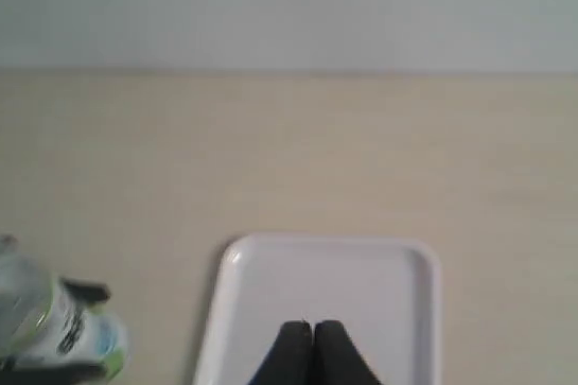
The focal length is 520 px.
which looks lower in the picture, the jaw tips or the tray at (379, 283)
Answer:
The jaw tips
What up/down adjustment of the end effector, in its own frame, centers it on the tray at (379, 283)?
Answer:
Down by 136 millimeters
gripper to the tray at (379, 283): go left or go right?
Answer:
Right
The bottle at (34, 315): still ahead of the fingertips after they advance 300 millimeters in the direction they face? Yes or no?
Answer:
No
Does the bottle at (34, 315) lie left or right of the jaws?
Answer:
Left
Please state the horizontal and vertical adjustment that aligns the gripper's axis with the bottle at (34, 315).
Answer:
Left by 178 millimeters, down by 108 millimeters
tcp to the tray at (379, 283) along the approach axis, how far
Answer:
Around 294 millimeters
